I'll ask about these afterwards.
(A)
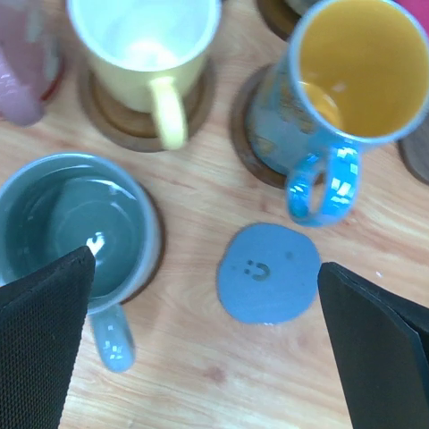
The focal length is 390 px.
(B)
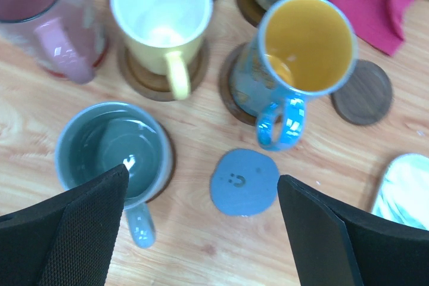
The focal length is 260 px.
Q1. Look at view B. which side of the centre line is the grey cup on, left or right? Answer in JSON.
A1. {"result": "left"}

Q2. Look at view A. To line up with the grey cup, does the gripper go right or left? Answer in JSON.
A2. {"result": "left"}

